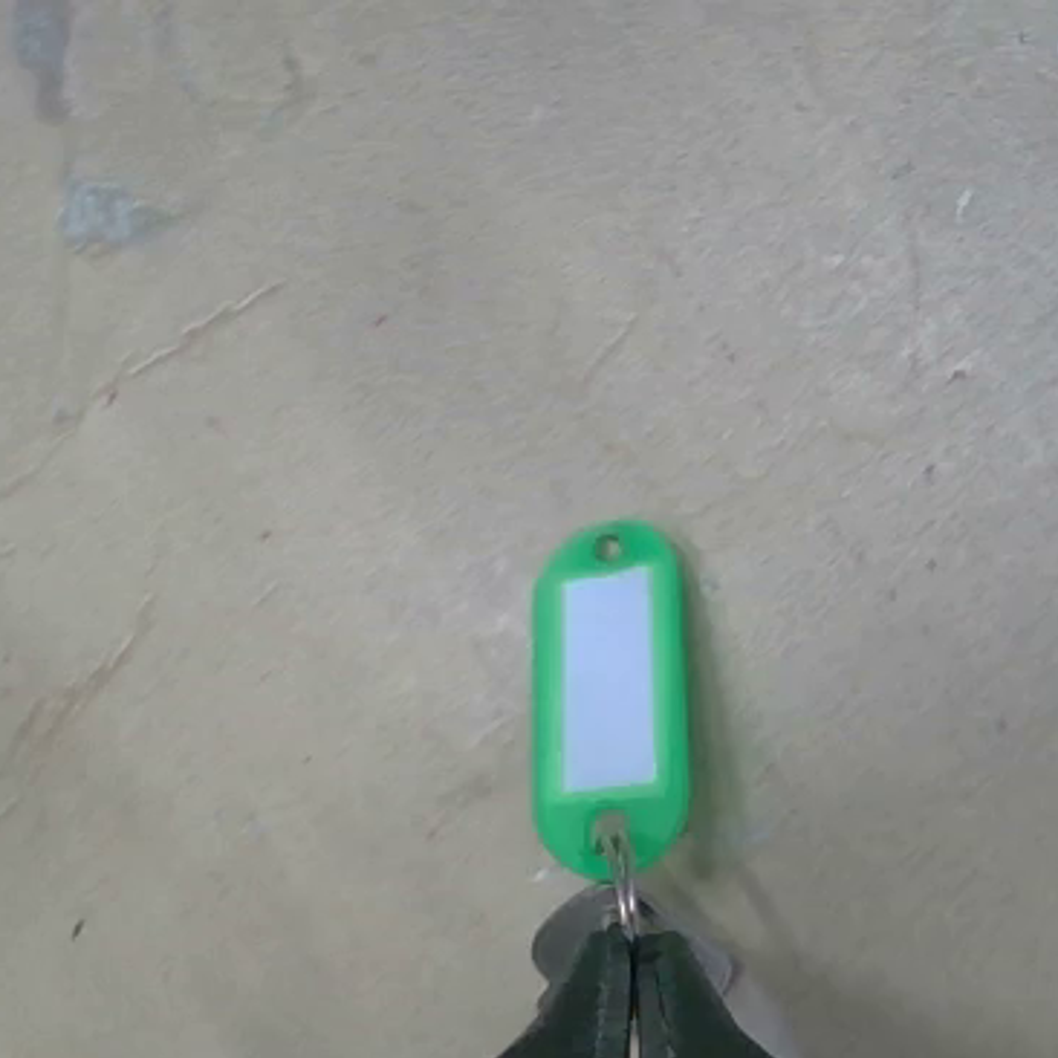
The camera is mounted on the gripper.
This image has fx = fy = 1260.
<question>How long is the green tag seen at (608, 585), as best you can tell (m)? Digits only.</question>
<answer>0.040</answer>
<question>the green tag seen at (608, 585), width
[m] Digits only.</question>
<answer>0.020</answer>
